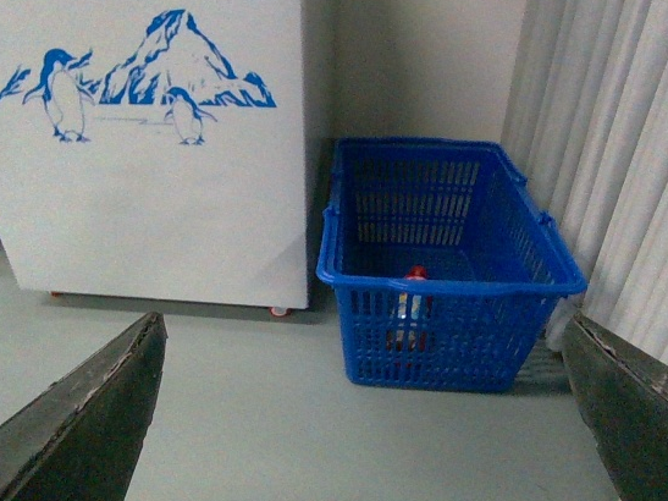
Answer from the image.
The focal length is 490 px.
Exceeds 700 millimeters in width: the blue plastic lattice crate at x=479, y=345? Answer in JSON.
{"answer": false}
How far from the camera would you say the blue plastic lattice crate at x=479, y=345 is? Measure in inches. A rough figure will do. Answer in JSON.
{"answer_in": 28}
